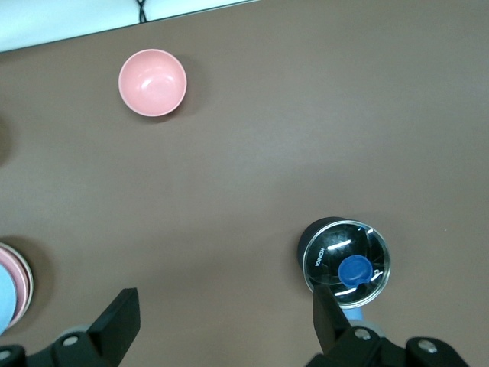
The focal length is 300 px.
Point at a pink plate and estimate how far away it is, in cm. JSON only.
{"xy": [151, 76], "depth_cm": 63.5}
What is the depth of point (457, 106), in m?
0.652
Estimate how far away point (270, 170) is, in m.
0.654
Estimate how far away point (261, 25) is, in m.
0.644
